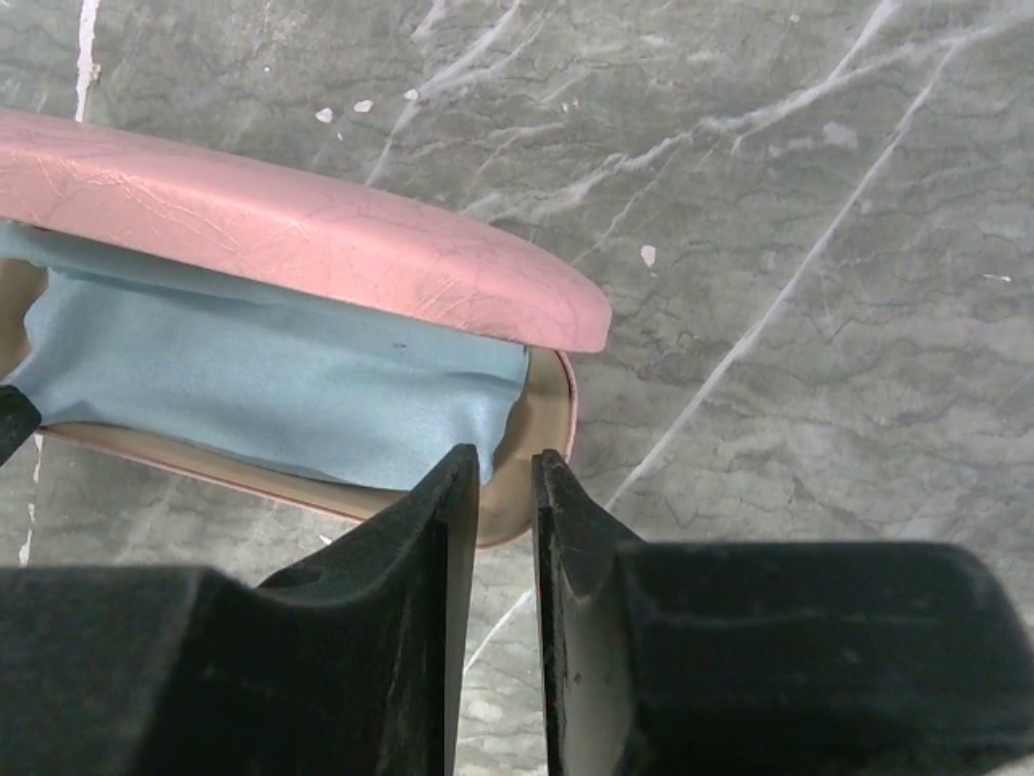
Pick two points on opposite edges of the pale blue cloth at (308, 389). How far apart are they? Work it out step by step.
Real size: about 13.1 cm
Opposite edges: (26, 321), (502, 437)
Size in pixels = sqrt((502 - 26)^2 + (437 - 321)^2) = 490 px
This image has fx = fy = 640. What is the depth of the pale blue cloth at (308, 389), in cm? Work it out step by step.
Distance = focal length * real size / size in pixels = 640 * 13.1 / 490 = 17.1 cm
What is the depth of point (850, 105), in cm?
15.5
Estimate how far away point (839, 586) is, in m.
0.036
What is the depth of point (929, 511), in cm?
16.8
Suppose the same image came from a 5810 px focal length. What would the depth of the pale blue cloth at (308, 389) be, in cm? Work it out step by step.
Distance = focal length * real size / size in pixels = 5810 * 13.1 / 490 = 155.3 cm
